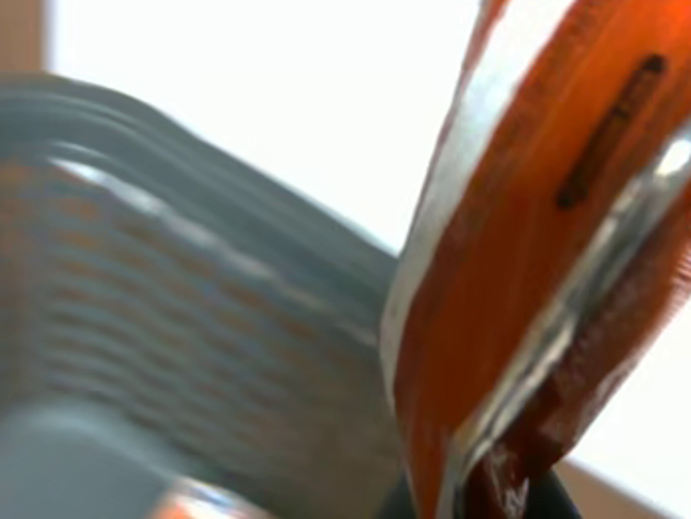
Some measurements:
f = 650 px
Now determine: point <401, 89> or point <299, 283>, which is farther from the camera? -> Point <401, 89>
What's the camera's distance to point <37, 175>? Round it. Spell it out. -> Thirty-seven centimetres
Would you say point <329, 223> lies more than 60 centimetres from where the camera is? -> No
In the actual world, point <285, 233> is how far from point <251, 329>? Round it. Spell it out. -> Seven centimetres
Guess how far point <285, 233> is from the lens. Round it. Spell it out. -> Thirty-five centimetres
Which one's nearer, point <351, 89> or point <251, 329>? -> Point <251, 329>
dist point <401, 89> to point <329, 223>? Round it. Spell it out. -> Thirteen centimetres
